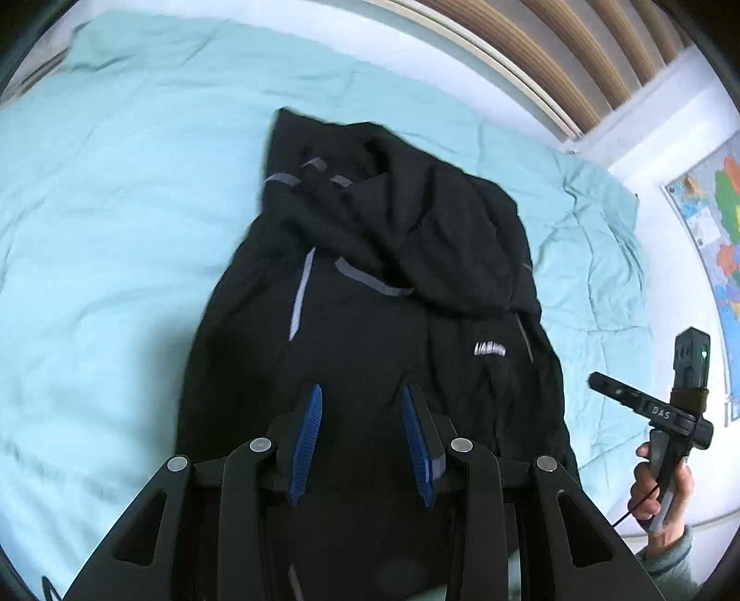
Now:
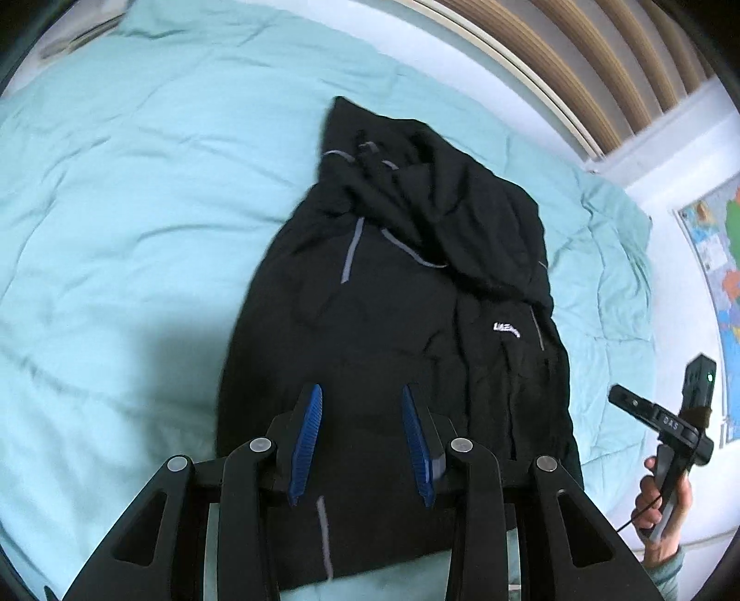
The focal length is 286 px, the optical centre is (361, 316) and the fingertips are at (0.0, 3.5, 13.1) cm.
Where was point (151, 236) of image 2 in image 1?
[93, 309]
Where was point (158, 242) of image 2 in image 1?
[100, 315]
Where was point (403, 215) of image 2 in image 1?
[359, 240]
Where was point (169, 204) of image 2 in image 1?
[110, 267]
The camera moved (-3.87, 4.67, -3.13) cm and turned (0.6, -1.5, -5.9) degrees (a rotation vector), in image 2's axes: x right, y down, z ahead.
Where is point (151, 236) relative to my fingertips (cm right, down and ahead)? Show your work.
Same point in image 1: (93, 309)
Lens distortion: too large to triangulate
Depth ≈ 20.8 cm
Right of the camera ≈ -19.8 cm
Down from the camera ≈ -7.6 cm
Offset = (right, down, depth) - fingertips = (-19.8, -7.6, 20.8) - (0.0, 3.5, 13.1) = (-19.8, -11.1, 7.7) cm
Between the fingers? no
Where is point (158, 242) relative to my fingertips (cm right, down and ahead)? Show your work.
Same point in image 1: (100, 315)
Lens distortion: too large to triangulate
Depth ≈ 21.0 cm
Right of the camera ≈ -18.8 cm
Down from the camera ≈ -6.9 cm
Offset = (right, down, depth) - fingertips = (-18.8, -6.9, 21.0) - (0.0, 3.5, 13.1) = (-18.8, -10.4, 7.9) cm
Between the fingers? no
